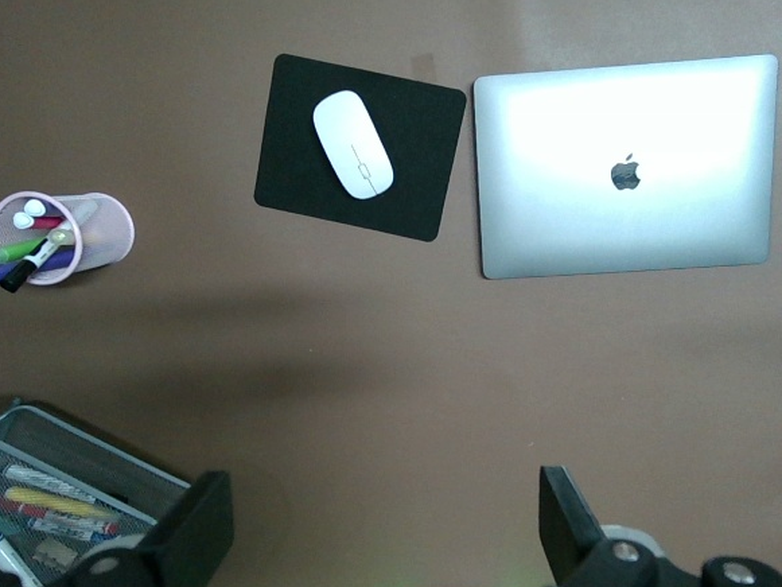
> What does the laptop measure lengthwise? A rough figure will do. Use a full sentence.
The physical length of the laptop comes to roughly 0.30 m.
> Planning a pinch grasp: is the laptop narrower than the 0.4 m finger gap?
Yep.
> Depth to the laptop, please. A rough figure will do. Use a full sentence.
Relative to the camera, the laptop sits at a depth of 0.54 m.
